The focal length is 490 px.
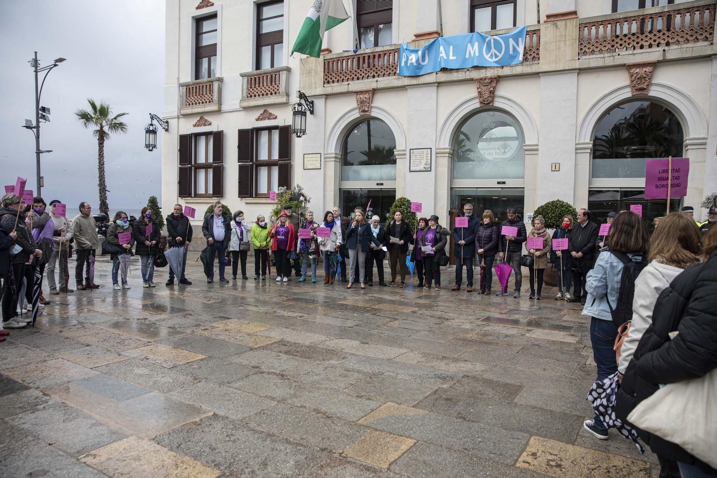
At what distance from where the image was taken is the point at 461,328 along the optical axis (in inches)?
305

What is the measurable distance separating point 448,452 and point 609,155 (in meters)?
12.5

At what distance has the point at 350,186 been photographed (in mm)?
17250

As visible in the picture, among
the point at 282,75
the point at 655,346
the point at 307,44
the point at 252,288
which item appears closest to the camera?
the point at 655,346

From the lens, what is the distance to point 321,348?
6.41 m

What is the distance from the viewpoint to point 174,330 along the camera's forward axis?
7.31 meters

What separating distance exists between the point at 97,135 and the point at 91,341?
25.6 metres

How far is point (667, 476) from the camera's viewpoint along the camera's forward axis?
8.77ft

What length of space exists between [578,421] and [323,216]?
13.4 m

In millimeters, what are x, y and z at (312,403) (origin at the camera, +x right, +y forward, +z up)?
(-420, 4516, -1501)

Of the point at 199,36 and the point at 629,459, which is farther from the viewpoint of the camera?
the point at 199,36

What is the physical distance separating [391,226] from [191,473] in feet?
31.9

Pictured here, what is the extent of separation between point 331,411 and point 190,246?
17246 mm

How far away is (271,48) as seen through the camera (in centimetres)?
1872

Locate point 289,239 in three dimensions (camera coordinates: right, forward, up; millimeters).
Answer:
(-1756, 12664, -18)

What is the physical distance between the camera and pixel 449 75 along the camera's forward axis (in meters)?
14.8

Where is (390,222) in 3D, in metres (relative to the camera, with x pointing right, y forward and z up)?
(0.82, 12.86, 0.42)

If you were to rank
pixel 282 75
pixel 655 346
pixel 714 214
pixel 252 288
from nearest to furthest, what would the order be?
pixel 655 346, pixel 714 214, pixel 252 288, pixel 282 75

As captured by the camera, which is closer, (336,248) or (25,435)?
(25,435)

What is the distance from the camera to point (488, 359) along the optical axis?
6062 mm

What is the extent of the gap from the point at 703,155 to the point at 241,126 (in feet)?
48.8

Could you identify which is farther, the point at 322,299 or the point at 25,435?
the point at 322,299

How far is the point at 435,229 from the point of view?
12.1m
